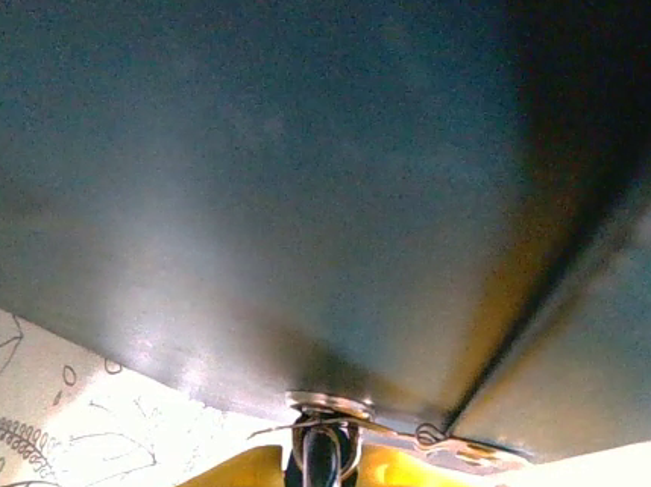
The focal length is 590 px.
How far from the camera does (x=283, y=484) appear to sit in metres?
0.077

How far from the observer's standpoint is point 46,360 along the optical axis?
8.6 cm

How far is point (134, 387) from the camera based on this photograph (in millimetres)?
115

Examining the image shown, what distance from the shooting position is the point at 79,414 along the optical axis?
97 mm

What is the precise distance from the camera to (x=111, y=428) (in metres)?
0.108

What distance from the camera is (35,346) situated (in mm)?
83

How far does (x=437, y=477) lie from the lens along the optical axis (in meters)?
0.080
